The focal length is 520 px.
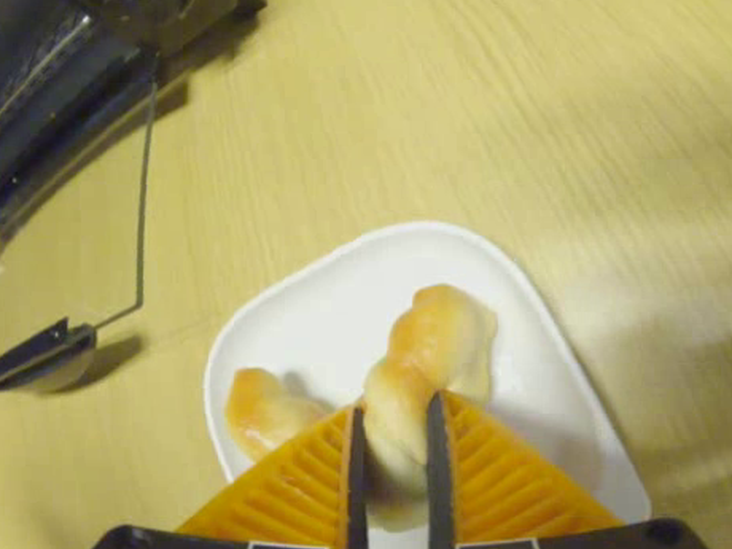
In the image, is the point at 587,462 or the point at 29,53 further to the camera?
the point at 29,53

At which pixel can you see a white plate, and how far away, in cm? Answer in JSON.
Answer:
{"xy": [546, 373], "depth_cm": 14.3}

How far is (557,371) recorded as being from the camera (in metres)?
0.141

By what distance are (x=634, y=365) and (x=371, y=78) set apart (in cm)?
16.5

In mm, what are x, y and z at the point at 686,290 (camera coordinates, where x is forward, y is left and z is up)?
(130, -94, -8)

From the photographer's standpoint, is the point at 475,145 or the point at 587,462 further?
the point at 475,145

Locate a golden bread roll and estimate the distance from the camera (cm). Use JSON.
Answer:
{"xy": [427, 365], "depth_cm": 14.0}

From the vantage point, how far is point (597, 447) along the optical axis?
130 mm

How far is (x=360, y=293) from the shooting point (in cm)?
17.8

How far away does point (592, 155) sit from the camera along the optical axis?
0.153 m

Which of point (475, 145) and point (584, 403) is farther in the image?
point (475, 145)

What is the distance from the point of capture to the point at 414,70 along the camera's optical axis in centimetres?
19.6

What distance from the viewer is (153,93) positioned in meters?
0.268

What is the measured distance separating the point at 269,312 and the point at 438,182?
0.084 meters

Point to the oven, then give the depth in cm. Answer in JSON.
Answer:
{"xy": [5, 40], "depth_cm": 22.3}

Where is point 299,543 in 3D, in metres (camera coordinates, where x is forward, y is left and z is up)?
(0.087, 0.013, -0.061)

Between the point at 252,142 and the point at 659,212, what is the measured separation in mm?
178

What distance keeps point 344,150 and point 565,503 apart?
6.51 inches

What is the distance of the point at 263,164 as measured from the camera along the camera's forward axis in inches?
8.76

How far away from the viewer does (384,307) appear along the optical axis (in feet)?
0.565
